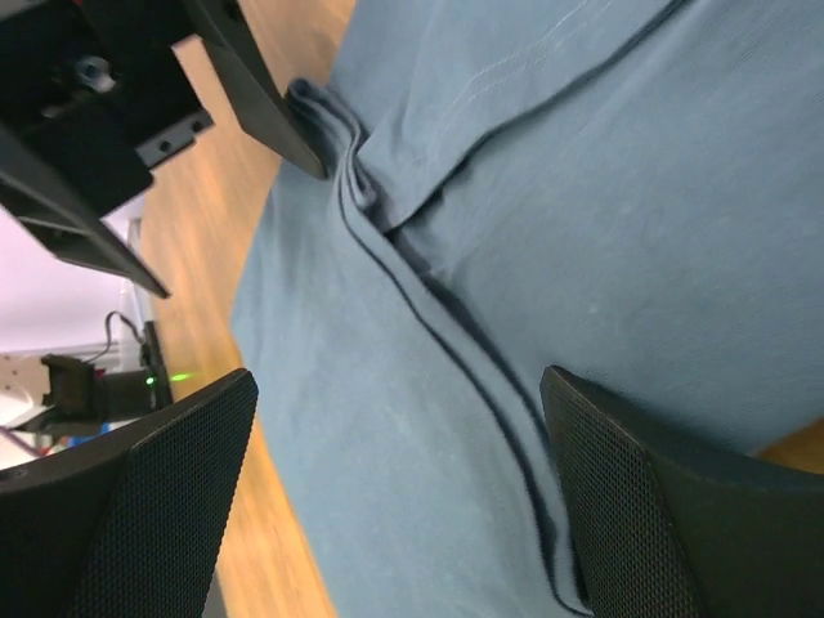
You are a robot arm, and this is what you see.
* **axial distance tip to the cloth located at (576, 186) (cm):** 3.8
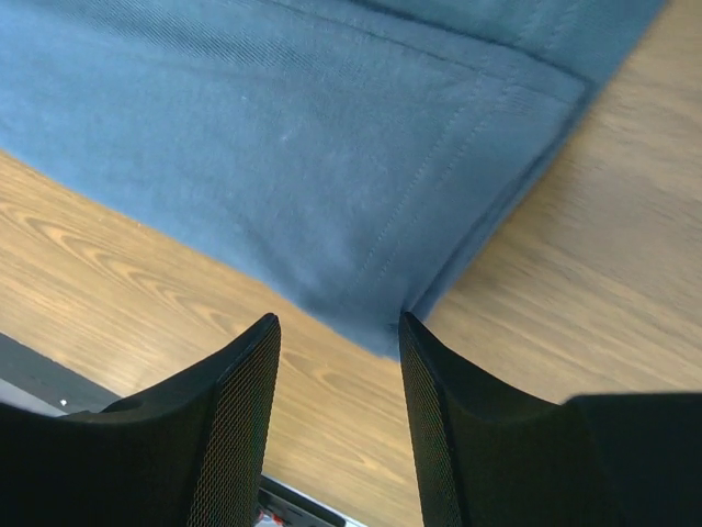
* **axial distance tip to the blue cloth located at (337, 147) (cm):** 2.9
